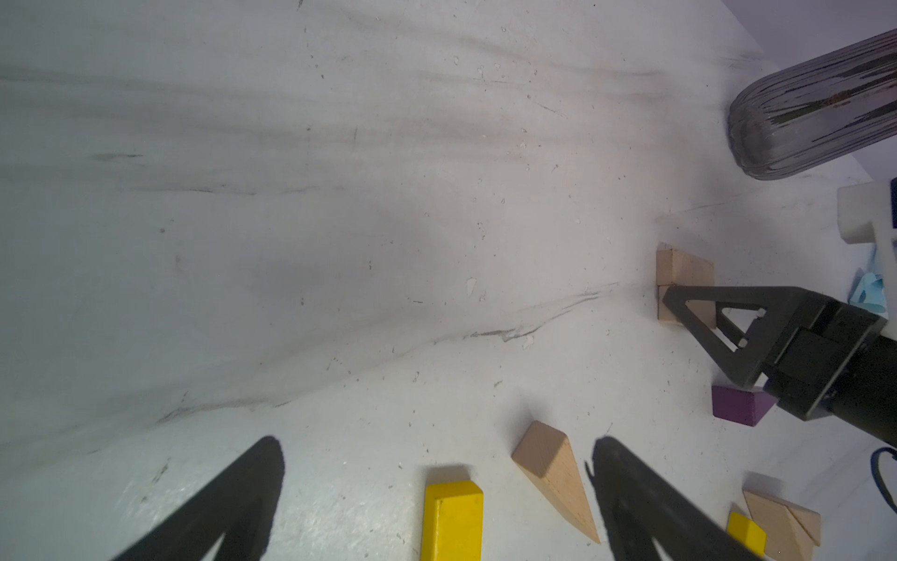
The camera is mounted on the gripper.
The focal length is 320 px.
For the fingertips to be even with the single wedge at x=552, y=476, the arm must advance 0.046 m.
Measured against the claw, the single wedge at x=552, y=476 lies right.
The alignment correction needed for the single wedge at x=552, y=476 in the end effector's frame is 0.061 m right and 0.083 m down.
